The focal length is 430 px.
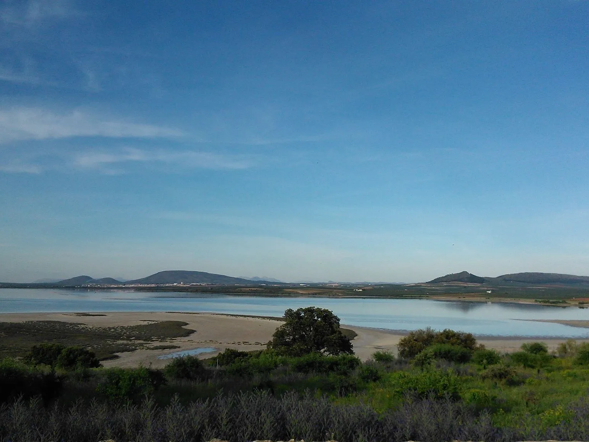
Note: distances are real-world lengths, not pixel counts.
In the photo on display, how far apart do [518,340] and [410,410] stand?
108ft

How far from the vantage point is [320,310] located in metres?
23.4

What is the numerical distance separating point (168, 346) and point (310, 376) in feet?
68.7

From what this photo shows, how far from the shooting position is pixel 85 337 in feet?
111

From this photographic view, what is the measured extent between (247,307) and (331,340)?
56.1 meters

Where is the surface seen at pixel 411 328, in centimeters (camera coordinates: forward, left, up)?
(4282, -1178, -1085)

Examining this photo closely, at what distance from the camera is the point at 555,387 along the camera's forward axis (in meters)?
11.3

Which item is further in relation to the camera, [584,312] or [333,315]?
[584,312]

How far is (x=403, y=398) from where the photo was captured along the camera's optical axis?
8140mm

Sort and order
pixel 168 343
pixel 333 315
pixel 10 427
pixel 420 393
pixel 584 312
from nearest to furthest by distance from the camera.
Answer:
pixel 10 427, pixel 420 393, pixel 333 315, pixel 168 343, pixel 584 312

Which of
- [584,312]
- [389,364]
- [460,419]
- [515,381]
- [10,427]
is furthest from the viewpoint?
[584,312]

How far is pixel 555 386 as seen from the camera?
37.6 feet

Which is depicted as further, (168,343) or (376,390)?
(168,343)

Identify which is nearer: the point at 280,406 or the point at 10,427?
the point at 10,427

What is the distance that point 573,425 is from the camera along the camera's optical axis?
5645 millimetres

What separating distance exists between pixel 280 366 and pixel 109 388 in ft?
24.8

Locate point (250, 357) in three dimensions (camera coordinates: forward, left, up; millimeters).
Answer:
(17764, 1814, -5659)

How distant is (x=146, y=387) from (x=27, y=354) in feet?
65.7

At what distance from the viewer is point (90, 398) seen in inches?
328

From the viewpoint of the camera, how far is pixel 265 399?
6.51 meters

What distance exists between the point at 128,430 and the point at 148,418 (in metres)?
0.25

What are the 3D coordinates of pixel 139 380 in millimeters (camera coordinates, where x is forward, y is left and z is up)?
(7923, 2821, -2928)

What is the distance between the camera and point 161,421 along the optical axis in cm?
553
